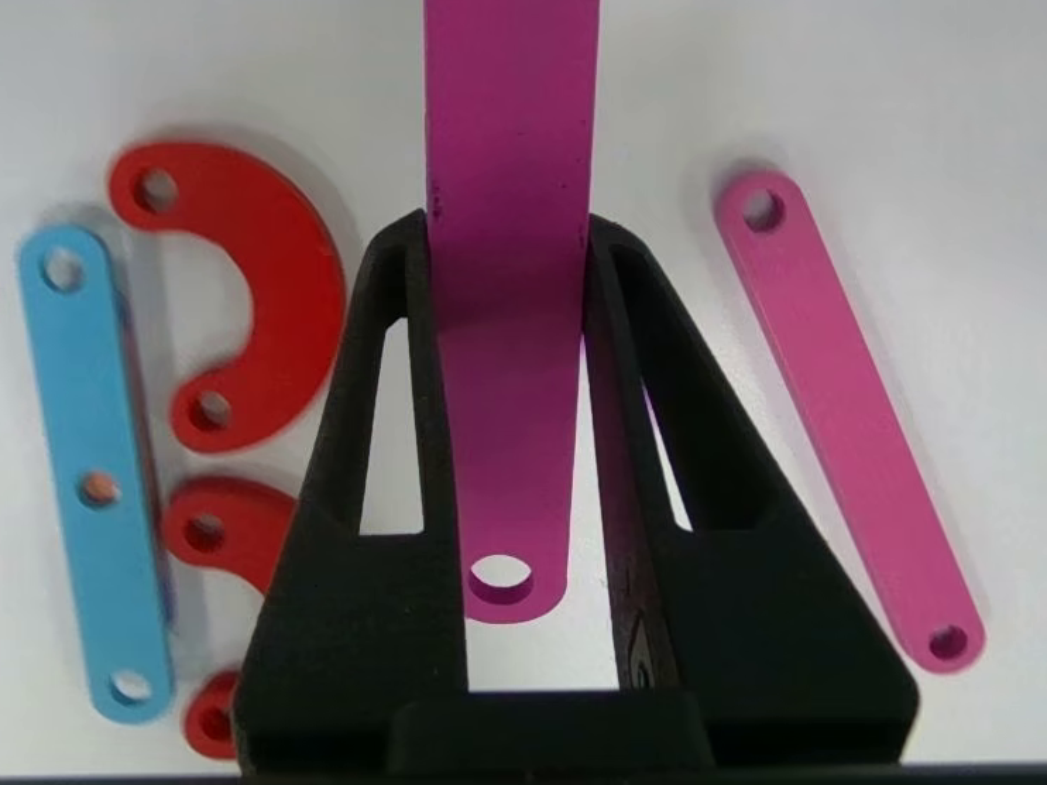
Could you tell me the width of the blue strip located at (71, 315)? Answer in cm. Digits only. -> 2.0
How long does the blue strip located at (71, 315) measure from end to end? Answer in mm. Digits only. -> 119
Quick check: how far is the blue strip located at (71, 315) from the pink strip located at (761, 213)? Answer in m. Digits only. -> 0.152
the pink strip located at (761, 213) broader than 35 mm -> no
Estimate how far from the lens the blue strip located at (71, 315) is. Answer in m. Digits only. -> 0.197
